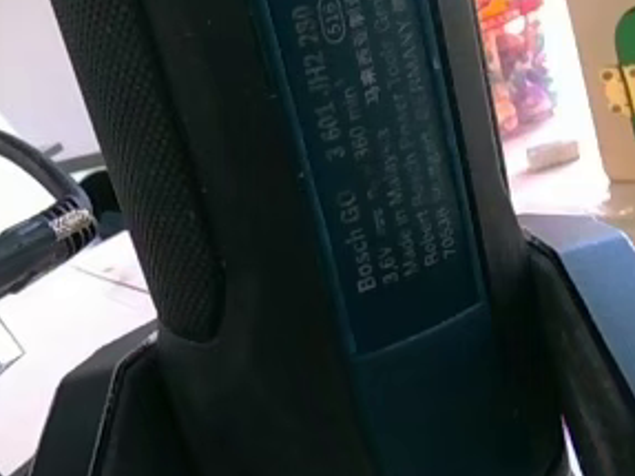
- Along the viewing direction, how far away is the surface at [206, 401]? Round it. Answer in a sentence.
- I'd say 3 in.
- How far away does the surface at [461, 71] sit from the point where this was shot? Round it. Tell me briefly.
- Depth: 3 in.
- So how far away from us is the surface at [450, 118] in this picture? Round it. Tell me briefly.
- Looks like 3 in.
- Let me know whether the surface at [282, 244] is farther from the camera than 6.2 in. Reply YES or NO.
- NO
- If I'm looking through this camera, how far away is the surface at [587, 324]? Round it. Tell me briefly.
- Looks like 3 in.
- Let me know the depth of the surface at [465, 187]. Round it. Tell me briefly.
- Depth: 3 in.
